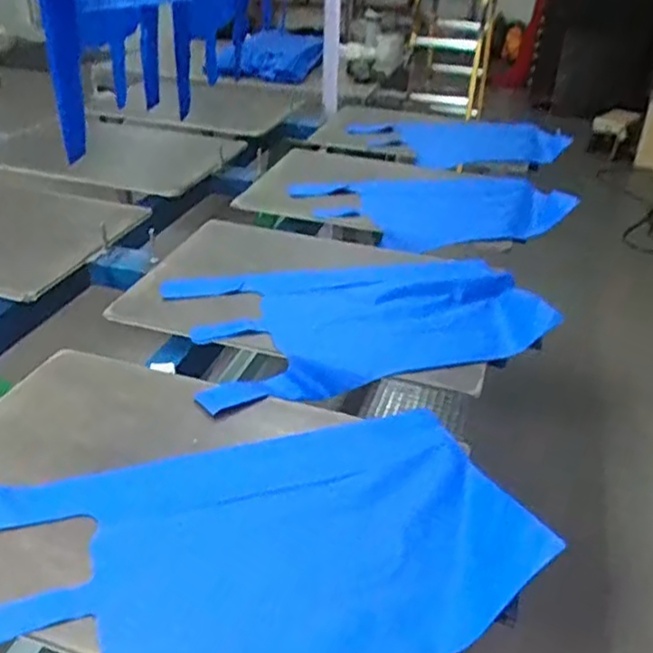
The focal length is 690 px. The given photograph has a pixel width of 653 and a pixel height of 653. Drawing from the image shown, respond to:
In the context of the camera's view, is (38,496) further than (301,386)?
No

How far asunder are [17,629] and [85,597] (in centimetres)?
6.3

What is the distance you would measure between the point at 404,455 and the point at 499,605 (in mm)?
219

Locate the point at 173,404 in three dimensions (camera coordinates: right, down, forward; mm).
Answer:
(-202, 103, 908)

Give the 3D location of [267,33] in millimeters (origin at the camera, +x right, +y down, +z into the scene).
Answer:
(-222, -1100, 2579)

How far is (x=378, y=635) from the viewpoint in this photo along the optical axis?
64.3 cm

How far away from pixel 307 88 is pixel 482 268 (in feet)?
5.266

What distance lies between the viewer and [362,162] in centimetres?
205.9

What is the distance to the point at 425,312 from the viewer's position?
1.149 meters

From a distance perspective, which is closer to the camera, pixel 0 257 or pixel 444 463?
pixel 444 463

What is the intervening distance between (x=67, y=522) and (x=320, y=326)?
1.686 ft

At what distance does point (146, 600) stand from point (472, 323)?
66.8 centimetres

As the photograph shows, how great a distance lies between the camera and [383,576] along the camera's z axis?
27.22 inches

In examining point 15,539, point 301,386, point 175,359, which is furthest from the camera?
point 175,359

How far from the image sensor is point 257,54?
2704 millimetres

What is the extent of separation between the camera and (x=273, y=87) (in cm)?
277.2

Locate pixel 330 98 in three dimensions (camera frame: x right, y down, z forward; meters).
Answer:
(0.013, -0.710, 2.142)

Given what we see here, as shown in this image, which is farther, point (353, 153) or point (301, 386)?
point (353, 153)

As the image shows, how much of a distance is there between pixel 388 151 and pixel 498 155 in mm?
437

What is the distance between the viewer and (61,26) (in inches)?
38.45

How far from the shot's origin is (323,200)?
156.2cm

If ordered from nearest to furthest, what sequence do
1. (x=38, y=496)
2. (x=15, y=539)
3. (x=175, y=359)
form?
(x=15, y=539)
(x=38, y=496)
(x=175, y=359)

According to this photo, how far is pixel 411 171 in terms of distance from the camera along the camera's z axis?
2.133 metres
